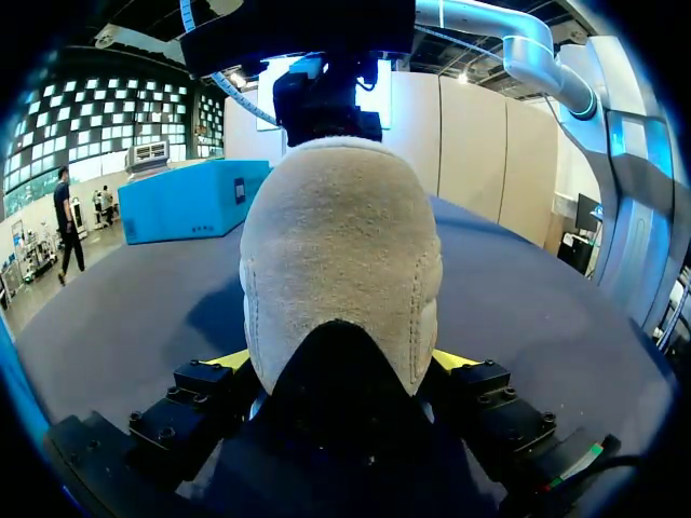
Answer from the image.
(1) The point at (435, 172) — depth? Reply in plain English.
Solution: The point at (435, 172) sits 198.1 cm from the camera.
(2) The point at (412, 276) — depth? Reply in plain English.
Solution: The point at (412, 276) sits 7.2 cm from the camera.
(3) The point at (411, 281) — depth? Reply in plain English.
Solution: The point at (411, 281) sits 7.2 cm from the camera.
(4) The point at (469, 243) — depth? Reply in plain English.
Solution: The point at (469, 243) sits 35.6 cm from the camera.
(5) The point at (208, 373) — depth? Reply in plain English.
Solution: The point at (208, 373) sits 6.9 cm from the camera.
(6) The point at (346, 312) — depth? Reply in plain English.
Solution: The point at (346, 312) sits 6.9 cm from the camera.
